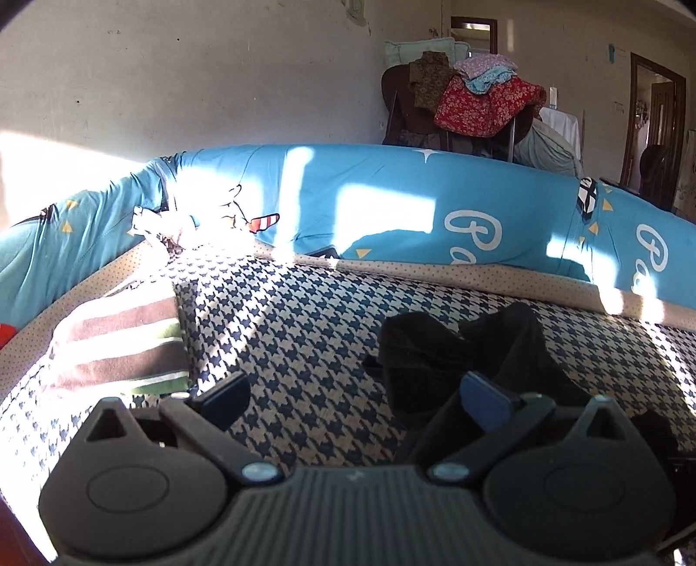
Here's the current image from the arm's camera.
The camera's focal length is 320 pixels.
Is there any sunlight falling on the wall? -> Yes, a bright patch of sunlight falls on the wall at the left.
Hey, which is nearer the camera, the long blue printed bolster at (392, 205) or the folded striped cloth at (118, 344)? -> The folded striped cloth.
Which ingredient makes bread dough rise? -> Yeast
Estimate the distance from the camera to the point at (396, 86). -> Roughly 1.172 m.
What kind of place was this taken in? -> A bedroom, on a bed
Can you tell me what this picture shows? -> A black gripper reaches over a sunlit bed with a patterned cover, where a striped folded cloth and a dark crumpled garment lie in front of a blue printed padded border, with more fabrics piled up behind it.
